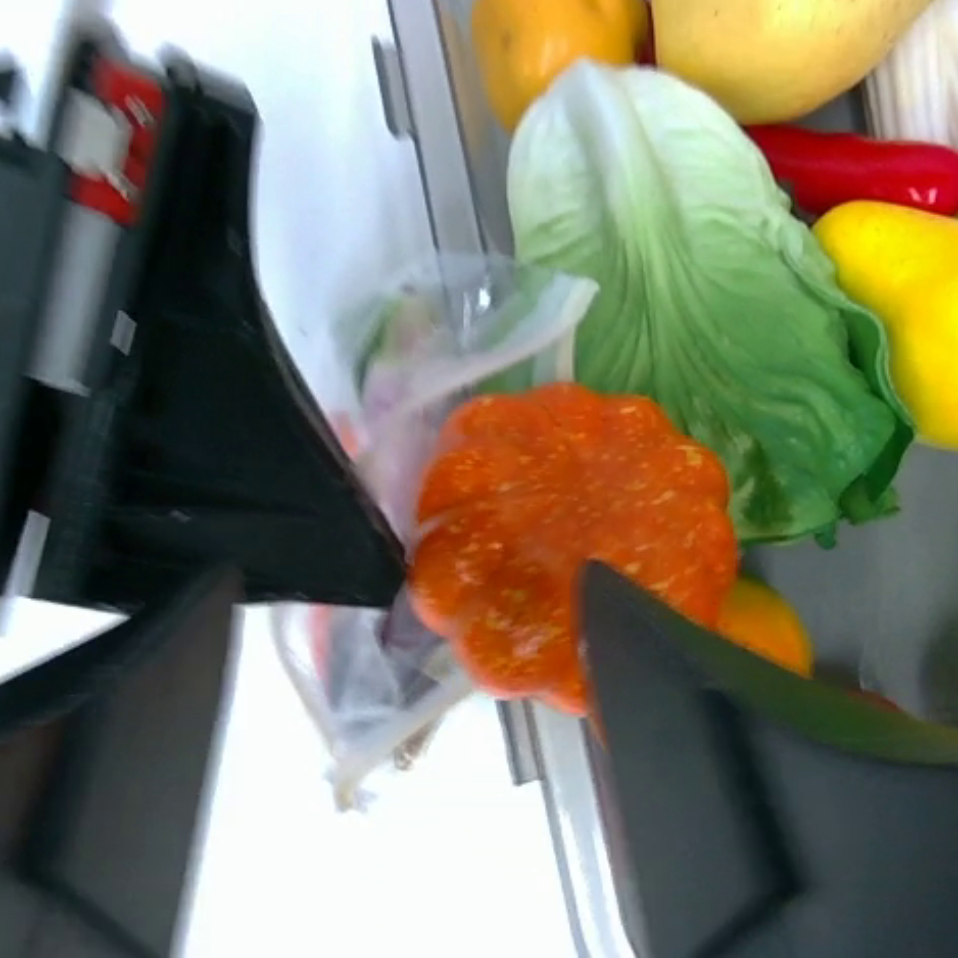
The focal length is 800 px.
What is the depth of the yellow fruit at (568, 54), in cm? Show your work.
True span ≈ 5.9 cm
Edge pixels: (476, 54), (638, 54)
Span in pixels = 638 − 476 = 162 px
Distance from the camera = focal length × true span ÷ span in pixels = 800 × 5.9 ÷ 162 = 29.1 cm
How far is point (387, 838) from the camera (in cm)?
34.9
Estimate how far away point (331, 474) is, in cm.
17.4
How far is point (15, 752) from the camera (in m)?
0.067
